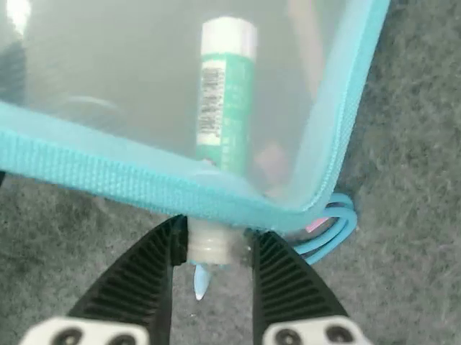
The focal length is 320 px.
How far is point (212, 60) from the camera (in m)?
0.13
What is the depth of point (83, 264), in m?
0.22
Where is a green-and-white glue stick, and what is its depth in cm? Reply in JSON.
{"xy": [225, 108], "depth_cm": 12.1}
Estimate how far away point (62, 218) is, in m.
0.21
